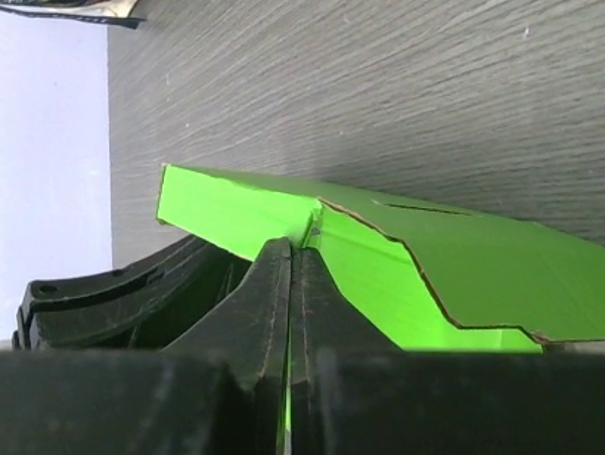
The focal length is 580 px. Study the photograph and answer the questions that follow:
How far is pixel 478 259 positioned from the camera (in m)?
0.13

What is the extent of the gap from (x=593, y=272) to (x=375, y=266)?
110 mm

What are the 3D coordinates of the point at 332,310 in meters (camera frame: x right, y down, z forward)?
(0.005, 0.014, 0.100)

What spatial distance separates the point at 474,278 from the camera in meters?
0.12

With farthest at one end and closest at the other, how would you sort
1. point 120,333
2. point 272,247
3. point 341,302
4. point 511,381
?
1. point 120,333
2. point 272,247
3. point 341,302
4. point 511,381

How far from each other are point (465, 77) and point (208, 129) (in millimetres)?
246

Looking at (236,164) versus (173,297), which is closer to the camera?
(173,297)

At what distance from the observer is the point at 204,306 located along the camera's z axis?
0.27m

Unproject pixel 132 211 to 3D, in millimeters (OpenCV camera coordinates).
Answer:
(-180, -17, 610)

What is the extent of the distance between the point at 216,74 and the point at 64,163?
407 mm

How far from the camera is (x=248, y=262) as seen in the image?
26.9cm

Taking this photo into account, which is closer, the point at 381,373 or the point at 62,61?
the point at 381,373

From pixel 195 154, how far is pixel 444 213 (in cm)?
29.6

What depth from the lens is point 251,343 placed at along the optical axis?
0.09m

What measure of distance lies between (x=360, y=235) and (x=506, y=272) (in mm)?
126

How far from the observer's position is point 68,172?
0.73 m

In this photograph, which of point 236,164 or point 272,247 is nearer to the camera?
point 272,247

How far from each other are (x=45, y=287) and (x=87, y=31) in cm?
57.3

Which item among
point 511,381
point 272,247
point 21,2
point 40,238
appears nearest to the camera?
point 511,381

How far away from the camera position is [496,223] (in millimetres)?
164

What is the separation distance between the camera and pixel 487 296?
11.9cm

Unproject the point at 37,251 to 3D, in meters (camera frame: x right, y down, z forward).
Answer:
(-0.326, 0.030, 0.711)

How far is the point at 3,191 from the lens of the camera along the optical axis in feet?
2.27
